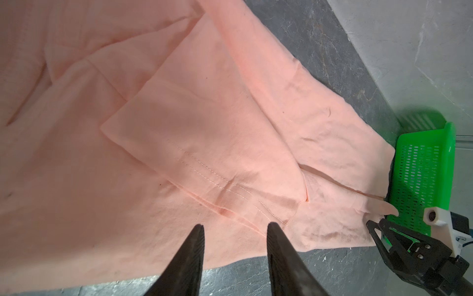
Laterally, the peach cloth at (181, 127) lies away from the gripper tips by 0.041 meters left.
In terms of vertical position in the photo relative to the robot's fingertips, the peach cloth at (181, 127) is further up.
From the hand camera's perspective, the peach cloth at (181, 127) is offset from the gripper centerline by 0.038 meters up.
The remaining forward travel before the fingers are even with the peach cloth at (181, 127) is 0.060 meters.
